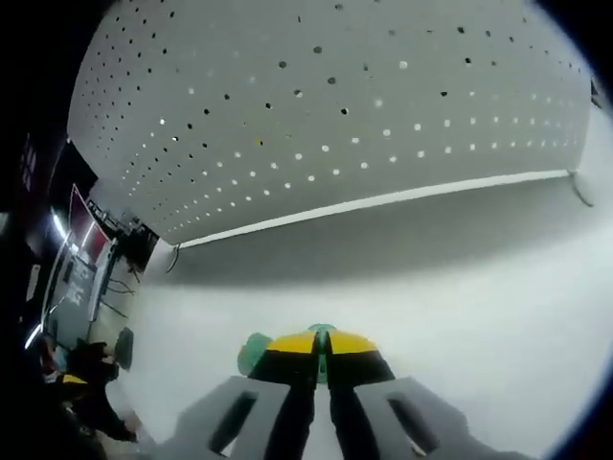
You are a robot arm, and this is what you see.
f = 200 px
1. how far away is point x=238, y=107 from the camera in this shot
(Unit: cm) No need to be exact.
Approximately 13 cm
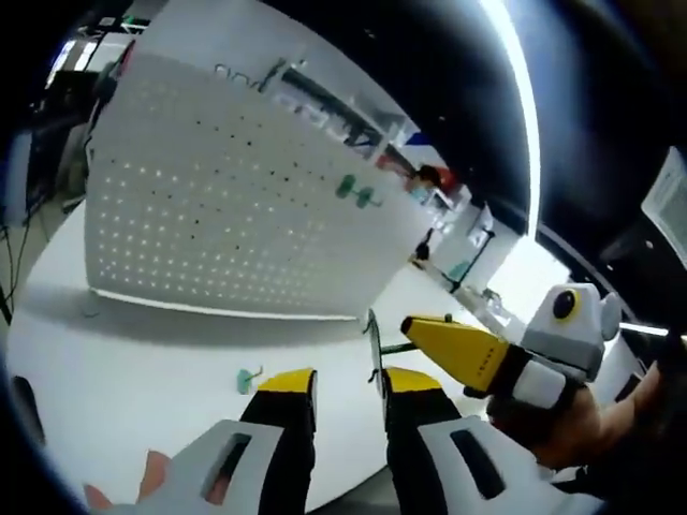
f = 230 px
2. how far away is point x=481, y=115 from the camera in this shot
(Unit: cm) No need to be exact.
Approximately 212 cm
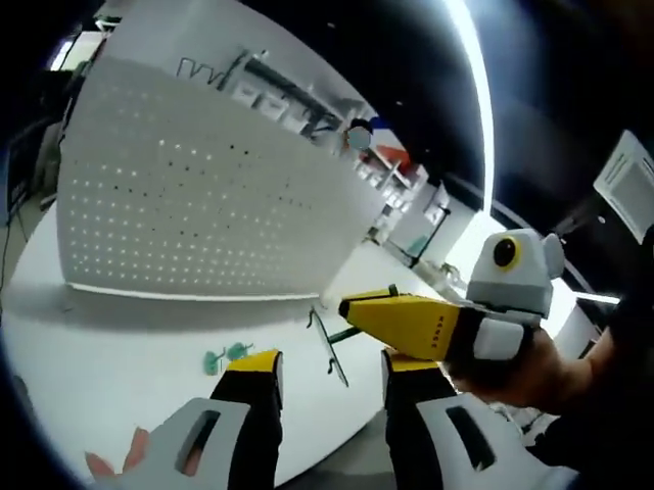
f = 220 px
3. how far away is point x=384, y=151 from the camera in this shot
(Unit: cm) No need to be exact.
Approximately 400 cm
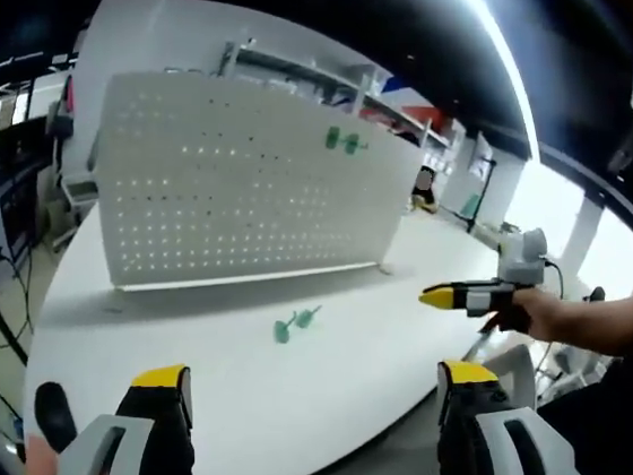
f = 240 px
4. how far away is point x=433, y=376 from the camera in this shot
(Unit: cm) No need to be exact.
Approximately 36 cm
